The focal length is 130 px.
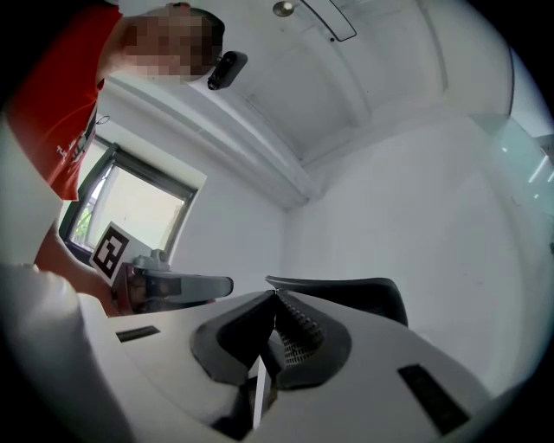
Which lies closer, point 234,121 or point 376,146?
point 234,121

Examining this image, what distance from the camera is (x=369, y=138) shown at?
1.510 metres

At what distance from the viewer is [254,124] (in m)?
0.944

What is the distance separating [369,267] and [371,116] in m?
2.438

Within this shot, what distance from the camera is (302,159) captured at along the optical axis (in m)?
2.264

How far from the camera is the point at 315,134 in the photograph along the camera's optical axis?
2113 mm

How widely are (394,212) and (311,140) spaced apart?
195.7 cm

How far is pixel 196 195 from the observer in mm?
945

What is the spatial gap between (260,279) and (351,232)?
101.0cm

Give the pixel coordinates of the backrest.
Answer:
(355, 296)

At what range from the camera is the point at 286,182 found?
1.474 meters

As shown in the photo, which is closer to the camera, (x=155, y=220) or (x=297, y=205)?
(x=155, y=220)

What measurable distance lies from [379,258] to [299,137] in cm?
231.3

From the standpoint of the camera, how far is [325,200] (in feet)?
5.158

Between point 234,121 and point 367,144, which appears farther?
point 367,144

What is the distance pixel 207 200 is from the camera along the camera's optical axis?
3.289 feet

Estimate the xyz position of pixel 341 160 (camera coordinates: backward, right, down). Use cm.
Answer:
(-170.1, 94.1, -88.3)

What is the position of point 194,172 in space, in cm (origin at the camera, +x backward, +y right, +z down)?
(-99.9, -72.8, -42.4)
